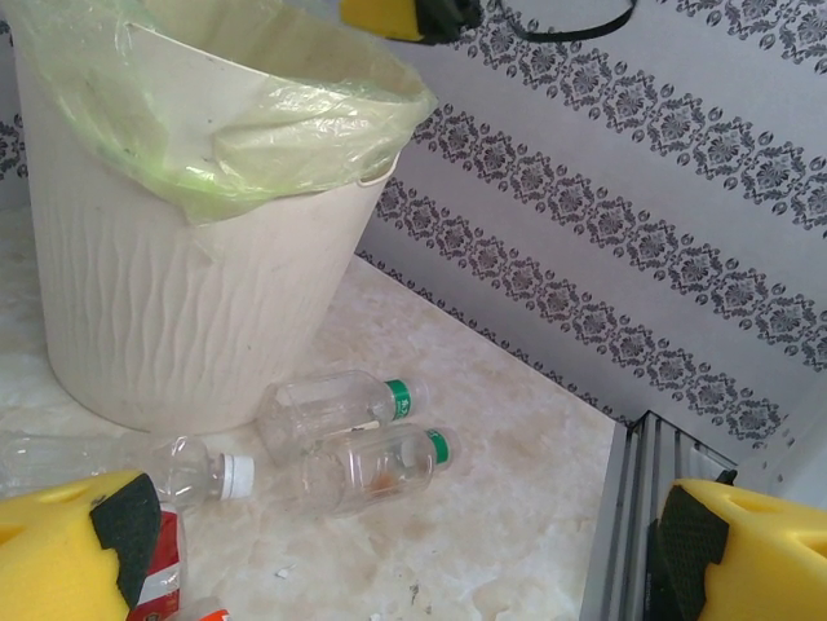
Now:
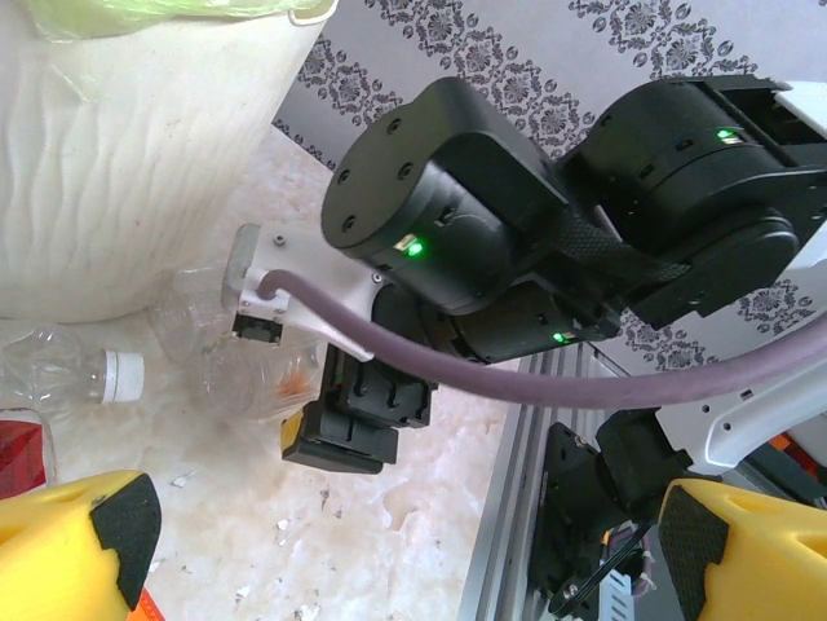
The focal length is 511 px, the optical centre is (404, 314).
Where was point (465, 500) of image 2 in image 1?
[560, 601]
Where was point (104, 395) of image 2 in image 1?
[222, 492]
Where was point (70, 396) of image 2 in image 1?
[197, 493]
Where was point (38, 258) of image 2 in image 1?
[176, 381]
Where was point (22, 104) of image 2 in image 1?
[174, 269]
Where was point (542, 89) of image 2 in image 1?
[594, 197]
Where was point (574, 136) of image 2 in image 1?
[632, 233]
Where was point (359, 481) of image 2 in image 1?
[448, 578]
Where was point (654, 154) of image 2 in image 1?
moved
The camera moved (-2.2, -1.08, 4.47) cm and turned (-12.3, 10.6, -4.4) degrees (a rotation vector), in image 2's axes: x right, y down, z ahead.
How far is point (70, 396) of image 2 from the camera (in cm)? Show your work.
In image 1: (197, 493)
Lens distortion: small
Corrected for the turn = (197, 493) rotated by (12.3, -10.6, 4.4) degrees = (80, 367)
Disparity in y = 367 - 396 = -29 px
Pixels from centre = 367 - 314 = 53 px
Depth = (focal length * move down - pixels from centre * move ahead) / disparity = (511 * (-1.08) - 53 * 4.47) / (-29) = (-551.88 - 236.91) / (-29) = -788.79 / (-29) = 27.2 cm
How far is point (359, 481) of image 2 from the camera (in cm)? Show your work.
In image 1: (448, 578)
Lens distortion: small
Corrected for the turn = (448, 578) rotated by (12.3, -10.6, 4.4) degrees = (338, 451)
Disparity in y = 451 - 481 = -30 px
Pixels from centre = 451 - 314 = 137 px
Depth = (focal length * move down - pixels from centre * move ahead) / disparity = (511 * (-1.08) - 137 * 4.47) / (-30) = (-551.88 - 612.39) / (-30) = -1164.27 / (-30) = 38.8 cm
